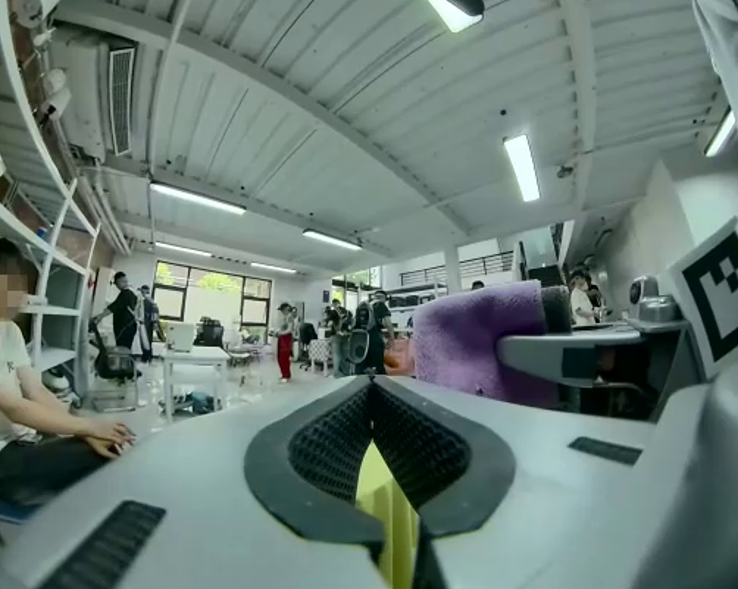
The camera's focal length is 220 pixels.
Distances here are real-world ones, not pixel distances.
The segment joining the spot at pixel (424, 184) and the spot at pixel (200, 310) has a length of 6.32 m.
The distance separating the spot at pixel (174, 262) and the spot at pixel (188, 238) is roughly 2.02 m.
Measured from the camera, the spot at pixel (360, 138) is 1.92 m away.
From the spot at pixel (360, 138) to the spot at pixel (535, 156) it is 2.19 m.
